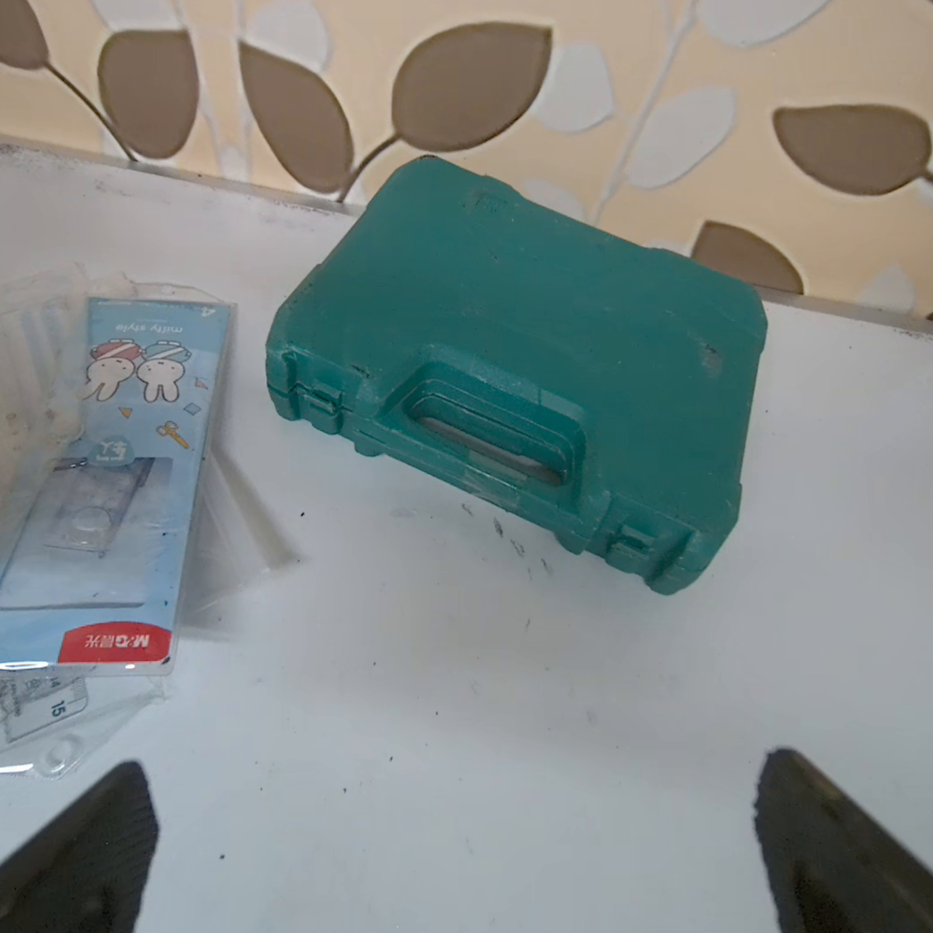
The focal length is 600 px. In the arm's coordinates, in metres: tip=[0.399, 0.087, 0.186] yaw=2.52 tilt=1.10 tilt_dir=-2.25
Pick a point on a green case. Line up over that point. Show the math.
Green case: at (528, 353)
Where the gripper would land: (395, 875)
Offset right in the image ≈ 0.053 m
Offset up in the image ≈ 0.208 m
Image right, in the arm's axes = (cos(yaw), sin(yaw)) = (cos(2.52), sin(2.52)) = (-0.813, 0.582)
Image up, in the arm's axes = (-sin(yaw), cos(yaw)) = (-0.582, -0.813)
Move = offset right * image right + offset up * image up = 0.053 * (-0.813, 0.582) + 0.208 * (-0.582, -0.813) = (-0.164, -0.138) m
Target = tip + move = (0.399, 0.087) + (-0.164, -0.138) = (0.235, -0.051) m
Length of the move = sqrt((-0.164)^2 + (-0.138)^2) = 0.214 m
Already lined up (within 0.02 m)? 0.214 >= 0.02, so no
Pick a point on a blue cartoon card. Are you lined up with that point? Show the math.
Blue cartoon card: at (70, 588)
Where the gripper would land: (395, 875)
Offset right in the image ≈ -0.154 m
Offset up in the image ≈ 0.098 m
Image right, in the arm's axes = (cos(yaw), sin(yaw)) = (cos(2.52), sin(2.52)) = (-0.813, 0.582)
Image up, in the arm's axes = (-sin(yaw), cos(yaw)) = (-0.582, -0.813)
Move = offset right * image right + offset up * image up = -0.154 * (-0.813, 0.582) + 0.098 * (-0.582, -0.813) = (0.068, -0.169) m
Target = tip + move = (0.399, 0.087) + (0.068, -0.169) = (0.467, -0.082) m
Length of the move = sqrt(0.068^2 + (-0.169)^2) = 0.182 m
Lined up (within 0.02 m)? 0.182 >= 0.02, so no
